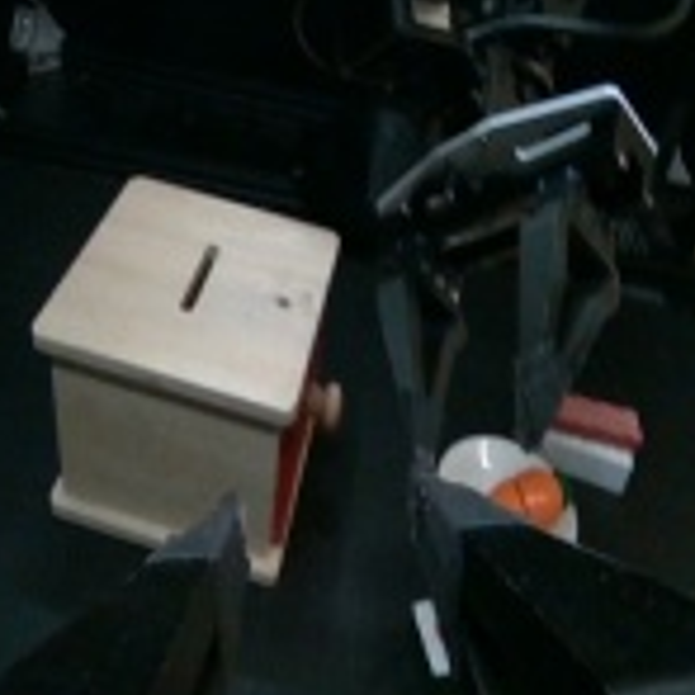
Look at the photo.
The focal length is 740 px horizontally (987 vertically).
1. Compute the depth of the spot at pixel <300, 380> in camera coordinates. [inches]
approx. 15.6 inches
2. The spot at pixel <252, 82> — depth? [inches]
approx. 34.2 inches
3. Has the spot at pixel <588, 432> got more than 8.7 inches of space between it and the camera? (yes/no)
yes
